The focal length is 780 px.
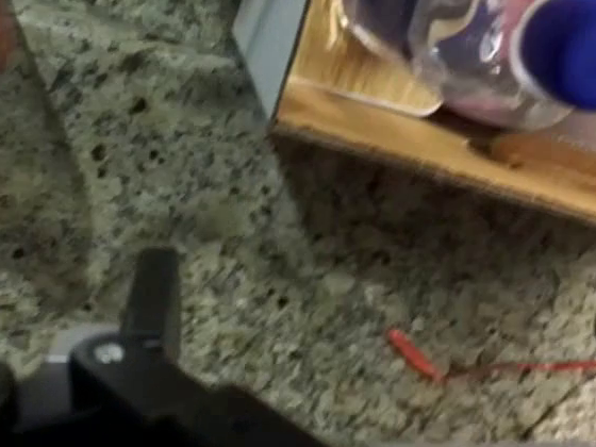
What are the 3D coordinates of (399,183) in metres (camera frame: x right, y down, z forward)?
(0.058, -0.023, 0.458)

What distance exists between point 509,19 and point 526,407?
0.363 m

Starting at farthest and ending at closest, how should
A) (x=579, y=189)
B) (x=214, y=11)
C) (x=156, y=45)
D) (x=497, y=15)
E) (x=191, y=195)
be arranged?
(x=214, y=11) > (x=191, y=195) > (x=156, y=45) > (x=579, y=189) > (x=497, y=15)

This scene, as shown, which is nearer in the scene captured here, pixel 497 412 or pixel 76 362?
pixel 76 362

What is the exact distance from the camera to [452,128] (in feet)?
1.290

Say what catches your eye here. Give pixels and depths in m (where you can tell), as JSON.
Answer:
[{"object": "red cord", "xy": [415, 354]}, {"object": "boxed bottle", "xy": [491, 11], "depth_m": 0.234}]

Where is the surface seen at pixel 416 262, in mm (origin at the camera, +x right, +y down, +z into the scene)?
(71, 23, 480)

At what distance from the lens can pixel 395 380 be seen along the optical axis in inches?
20.01

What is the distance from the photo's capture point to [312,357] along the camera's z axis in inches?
19.36

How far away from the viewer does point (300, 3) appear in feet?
0.921

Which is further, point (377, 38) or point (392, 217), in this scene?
point (392, 217)

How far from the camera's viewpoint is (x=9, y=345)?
455 millimetres

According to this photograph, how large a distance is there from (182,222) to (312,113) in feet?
0.511

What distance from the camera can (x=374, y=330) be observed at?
1.614 ft

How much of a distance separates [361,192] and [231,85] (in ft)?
0.324

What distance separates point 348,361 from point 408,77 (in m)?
0.197

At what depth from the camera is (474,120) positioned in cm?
41.9

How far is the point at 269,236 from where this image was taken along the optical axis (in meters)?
0.457
